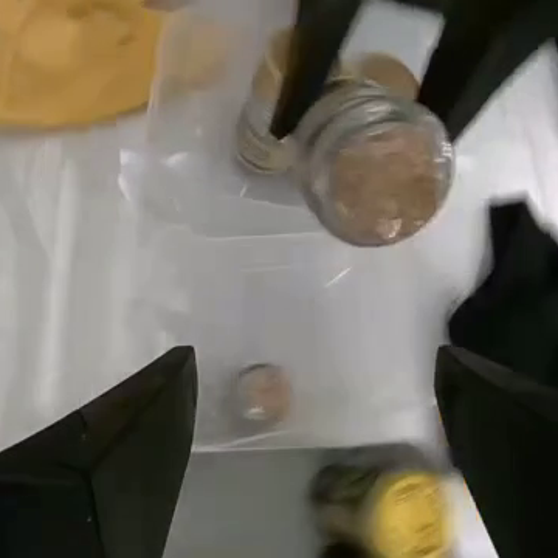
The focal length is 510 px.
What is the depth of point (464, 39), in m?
0.163
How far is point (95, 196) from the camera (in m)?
0.392
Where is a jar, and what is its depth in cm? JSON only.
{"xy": [374, 171], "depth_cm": 12.1}
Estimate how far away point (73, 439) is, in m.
0.066
